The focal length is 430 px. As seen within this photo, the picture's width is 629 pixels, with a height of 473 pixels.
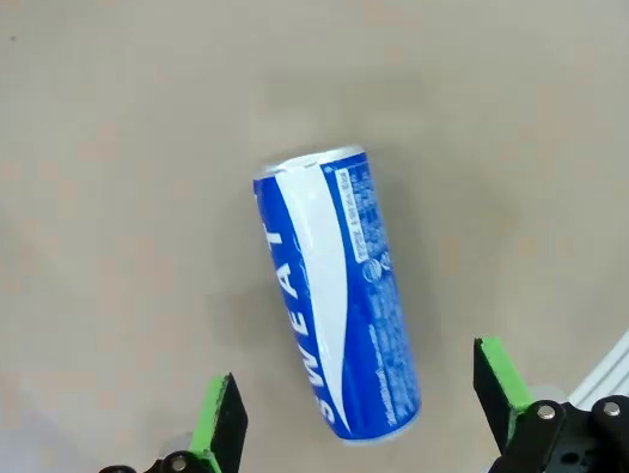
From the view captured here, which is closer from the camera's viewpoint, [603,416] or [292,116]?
[603,416]

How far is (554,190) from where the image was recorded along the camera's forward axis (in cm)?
21.6

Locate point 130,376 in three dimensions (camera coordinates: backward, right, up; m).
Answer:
(-0.236, -0.111, -0.085)

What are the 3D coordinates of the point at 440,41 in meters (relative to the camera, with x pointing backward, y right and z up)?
(-0.201, 0.065, 0.101)

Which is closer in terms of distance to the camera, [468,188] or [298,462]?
[468,188]

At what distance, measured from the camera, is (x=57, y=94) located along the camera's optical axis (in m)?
0.20

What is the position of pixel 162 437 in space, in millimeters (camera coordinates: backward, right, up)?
(-245, -98, -128)

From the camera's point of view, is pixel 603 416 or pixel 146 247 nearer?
pixel 603 416

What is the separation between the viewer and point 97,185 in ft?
0.70

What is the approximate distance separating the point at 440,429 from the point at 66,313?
23.9 cm

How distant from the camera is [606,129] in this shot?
0.21m

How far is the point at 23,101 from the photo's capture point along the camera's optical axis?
8.05 inches

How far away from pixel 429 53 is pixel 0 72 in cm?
25.1

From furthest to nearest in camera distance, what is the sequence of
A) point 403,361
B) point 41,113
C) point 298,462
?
point 298,462 > point 41,113 > point 403,361

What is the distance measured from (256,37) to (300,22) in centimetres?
2.4

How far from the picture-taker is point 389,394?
18.1cm

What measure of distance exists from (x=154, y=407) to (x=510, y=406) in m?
0.21

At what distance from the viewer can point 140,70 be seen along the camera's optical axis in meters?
0.20

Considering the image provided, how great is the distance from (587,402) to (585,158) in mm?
334

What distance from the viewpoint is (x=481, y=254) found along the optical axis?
0.22 metres

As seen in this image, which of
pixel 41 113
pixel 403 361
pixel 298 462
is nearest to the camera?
pixel 403 361

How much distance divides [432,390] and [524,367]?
0.197ft

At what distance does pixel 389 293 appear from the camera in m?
0.18
